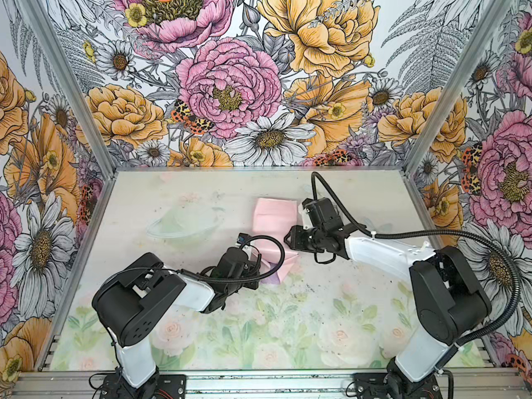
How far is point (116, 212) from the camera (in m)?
1.12
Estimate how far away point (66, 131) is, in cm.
99.9
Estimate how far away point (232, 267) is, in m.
0.73
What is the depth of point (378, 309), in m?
0.88
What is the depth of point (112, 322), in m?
0.48
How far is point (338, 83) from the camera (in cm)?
101.7
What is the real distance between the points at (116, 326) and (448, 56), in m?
1.12
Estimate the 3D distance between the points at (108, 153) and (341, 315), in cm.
100.8
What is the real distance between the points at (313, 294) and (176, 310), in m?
0.39
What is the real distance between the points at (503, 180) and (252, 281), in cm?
71.9
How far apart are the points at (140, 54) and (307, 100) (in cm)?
54.8
